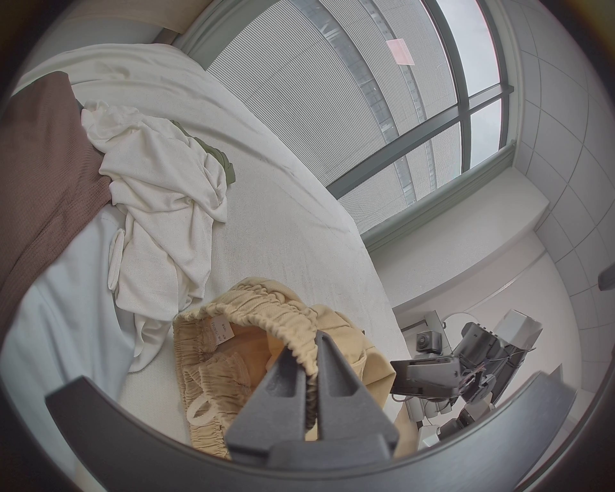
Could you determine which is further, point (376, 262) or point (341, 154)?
point (376, 262)

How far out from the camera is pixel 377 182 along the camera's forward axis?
4.699ft

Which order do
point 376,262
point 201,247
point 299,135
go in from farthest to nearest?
1. point 376,262
2. point 299,135
3. point 201,247

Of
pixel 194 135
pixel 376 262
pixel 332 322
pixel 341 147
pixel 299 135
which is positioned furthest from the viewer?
pixel 376 262

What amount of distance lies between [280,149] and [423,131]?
1.294 m

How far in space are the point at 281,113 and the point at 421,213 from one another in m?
1.758

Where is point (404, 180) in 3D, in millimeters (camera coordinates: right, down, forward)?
(970, -662, 1456)

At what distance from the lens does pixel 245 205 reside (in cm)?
31.4

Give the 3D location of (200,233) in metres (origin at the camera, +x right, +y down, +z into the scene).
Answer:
(-0.118, -0.015, 0.164)

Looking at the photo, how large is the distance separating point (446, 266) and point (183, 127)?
2.331m

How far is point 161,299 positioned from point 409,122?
5.880ft

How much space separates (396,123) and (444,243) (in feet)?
4.756

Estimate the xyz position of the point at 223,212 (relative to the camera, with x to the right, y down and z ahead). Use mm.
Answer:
(-129, -52, 234)

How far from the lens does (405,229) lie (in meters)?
1.859

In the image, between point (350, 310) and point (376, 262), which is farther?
point (376, 262)

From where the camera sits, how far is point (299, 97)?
0.855 m

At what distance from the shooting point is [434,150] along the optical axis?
121.2 cm

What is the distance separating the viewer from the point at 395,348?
2.153 feet

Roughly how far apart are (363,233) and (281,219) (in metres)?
1.681

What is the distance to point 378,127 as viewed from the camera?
111.1 cm

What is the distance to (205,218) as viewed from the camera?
0.586ft

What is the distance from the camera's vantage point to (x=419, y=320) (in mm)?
1989

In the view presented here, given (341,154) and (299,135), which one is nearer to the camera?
(299,135)
